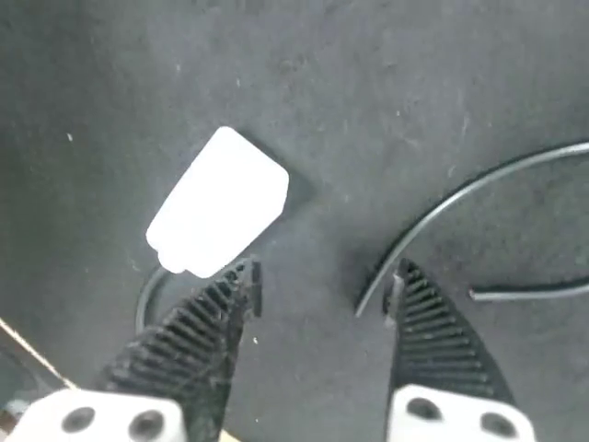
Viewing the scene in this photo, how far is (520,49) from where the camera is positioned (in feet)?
0.415

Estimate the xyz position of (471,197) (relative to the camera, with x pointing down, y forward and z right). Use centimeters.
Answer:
(-0.6, 15.0, 6.5)

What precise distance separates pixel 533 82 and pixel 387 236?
0.227ft

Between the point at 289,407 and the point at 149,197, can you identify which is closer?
the point at 149,197

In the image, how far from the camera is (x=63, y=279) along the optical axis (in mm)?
181

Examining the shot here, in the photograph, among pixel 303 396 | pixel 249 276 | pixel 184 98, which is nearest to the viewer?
pixel 249 276

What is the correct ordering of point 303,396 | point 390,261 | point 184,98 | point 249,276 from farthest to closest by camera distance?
point 303,396 > point 390,261 > point 184,98 > point 249,276

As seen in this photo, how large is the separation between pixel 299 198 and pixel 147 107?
2.43 inches

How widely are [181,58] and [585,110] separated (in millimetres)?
130

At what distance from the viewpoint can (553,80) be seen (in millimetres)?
130

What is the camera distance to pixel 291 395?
0.681 ft

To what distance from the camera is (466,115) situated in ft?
0.450

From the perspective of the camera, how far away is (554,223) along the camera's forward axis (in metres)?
0.153

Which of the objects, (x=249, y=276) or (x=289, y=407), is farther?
(x=289, y=407)

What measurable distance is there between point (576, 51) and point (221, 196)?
0.122 m

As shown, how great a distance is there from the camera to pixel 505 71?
0.130 metres

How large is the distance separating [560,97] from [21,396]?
0.268m

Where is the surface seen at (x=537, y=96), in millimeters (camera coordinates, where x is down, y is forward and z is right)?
(-38, 133, 78)

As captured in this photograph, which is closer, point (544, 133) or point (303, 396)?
point (544, 133)

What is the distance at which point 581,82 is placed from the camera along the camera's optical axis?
0.425 feet

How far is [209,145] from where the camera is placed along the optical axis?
0.481 feet

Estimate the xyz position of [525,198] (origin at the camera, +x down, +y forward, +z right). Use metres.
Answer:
(-0.006, 0.149, 0.084)
